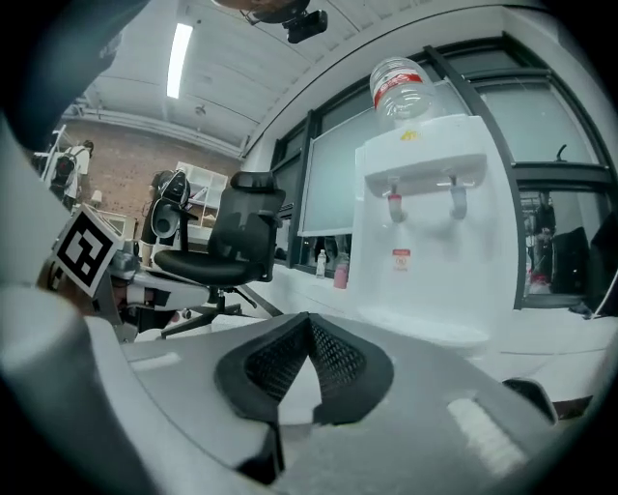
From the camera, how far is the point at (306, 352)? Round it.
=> Approximately 9 cm
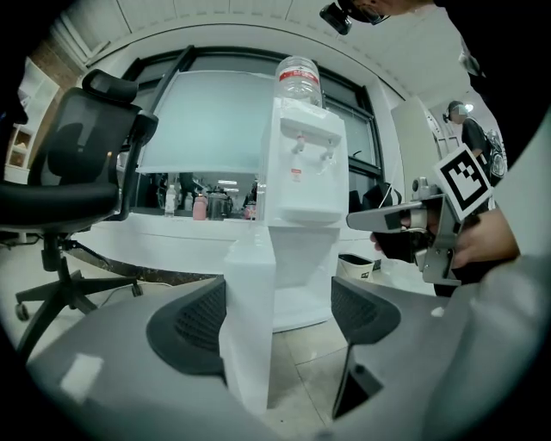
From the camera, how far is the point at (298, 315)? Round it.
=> Approximately 43 cm
